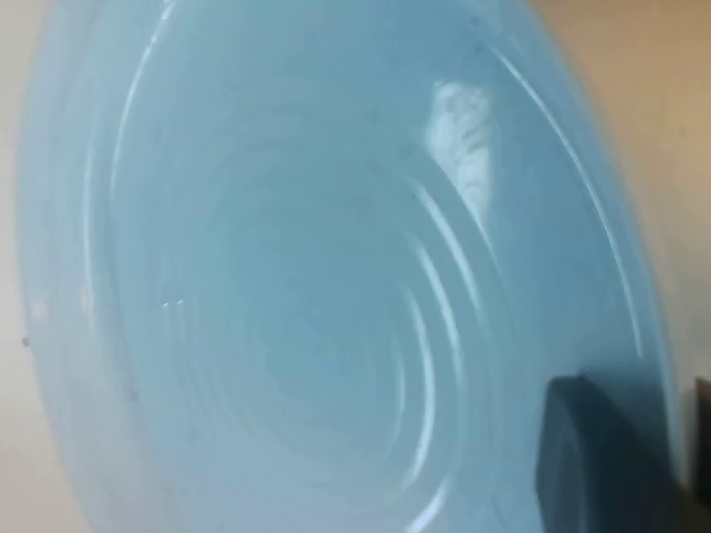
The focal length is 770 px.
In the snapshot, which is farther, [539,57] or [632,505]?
[539,57]

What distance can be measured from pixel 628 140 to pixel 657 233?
0.019 metres

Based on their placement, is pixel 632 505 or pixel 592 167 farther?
pixel 592 167

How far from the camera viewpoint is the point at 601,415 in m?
0.099

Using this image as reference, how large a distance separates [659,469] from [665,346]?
0.070 metres

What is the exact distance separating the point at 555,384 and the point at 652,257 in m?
0.052

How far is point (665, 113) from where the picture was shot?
151mm

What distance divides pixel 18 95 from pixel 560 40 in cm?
16.9

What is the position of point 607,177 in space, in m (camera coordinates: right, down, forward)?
(0.049, -0.017, 0.155)

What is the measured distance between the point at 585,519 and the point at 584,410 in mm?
26

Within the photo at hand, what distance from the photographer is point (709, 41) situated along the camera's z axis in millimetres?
146

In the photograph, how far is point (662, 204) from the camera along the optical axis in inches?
5.98

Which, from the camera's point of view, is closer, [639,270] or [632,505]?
[632,505]

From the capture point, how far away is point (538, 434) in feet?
0.518

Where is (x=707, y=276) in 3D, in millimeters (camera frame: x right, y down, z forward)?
(66, 2, 150)

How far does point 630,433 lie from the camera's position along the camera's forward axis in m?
0.095

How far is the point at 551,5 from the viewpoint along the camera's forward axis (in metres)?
0.158

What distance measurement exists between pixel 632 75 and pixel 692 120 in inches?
0.56

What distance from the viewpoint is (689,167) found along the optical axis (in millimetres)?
149

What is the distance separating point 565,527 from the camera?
0.328ft

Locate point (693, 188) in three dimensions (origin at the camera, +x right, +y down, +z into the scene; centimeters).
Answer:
(6.3, -1.5, 14.9)
